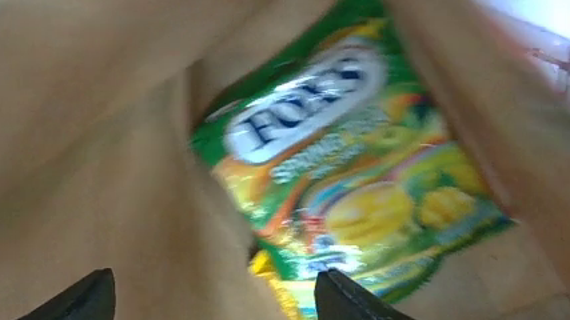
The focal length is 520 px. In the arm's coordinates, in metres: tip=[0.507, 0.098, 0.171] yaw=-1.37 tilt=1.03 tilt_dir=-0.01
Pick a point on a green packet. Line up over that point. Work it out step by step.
Green packet: at (333, 148)
Where the gripper would land: (123, 278)
Gap right in the image: about 0.118 m
Gap up in the image: about 0.077 m
Image right, in the arm's axes = (cos(yaw), sin(yaw)) = (cos(-1.37), sin(-1.37)) = (0.199, -0.980)
Image up, in the arm's axes = (-sin(yaw), cos(yaw)) = (0.980, 0.199)
Move = gap right * image right + gap up * image up = 0.118 * (0.199, -0.980) + 0.077 * (0.980, 0.199) = (0.099, -0.100) m
Goal = tip + move = (0.507, 0.098) + (0.099, -0.100) = (0.606, -0.002) m
Length of the move = sqrt(0.099^2 + (-0.100)^2) = 0.141 m
Lined up to begin with (within 0.02 m)? 0.141 >= 0.02, so no
